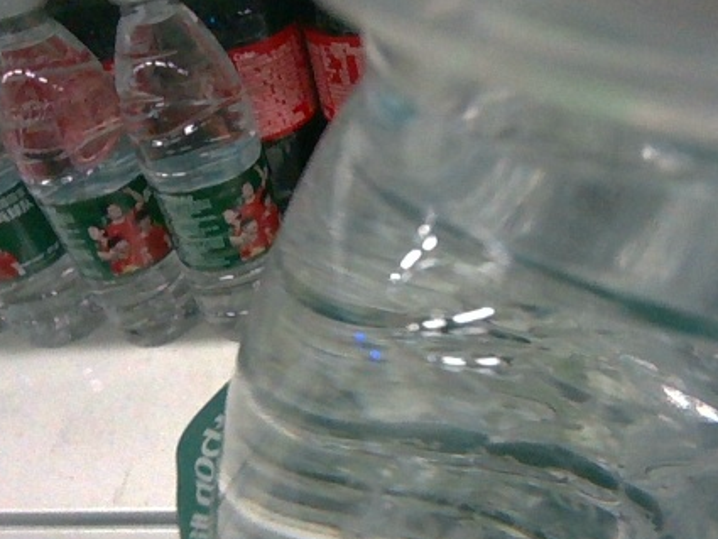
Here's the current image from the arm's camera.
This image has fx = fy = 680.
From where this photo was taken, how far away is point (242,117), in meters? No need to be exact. about 0.35m
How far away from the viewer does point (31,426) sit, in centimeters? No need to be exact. about 41cm
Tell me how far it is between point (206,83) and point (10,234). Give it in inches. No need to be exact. about 6in
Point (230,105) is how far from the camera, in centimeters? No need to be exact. about 34cm
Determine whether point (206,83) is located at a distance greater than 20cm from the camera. yes
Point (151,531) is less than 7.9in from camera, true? no
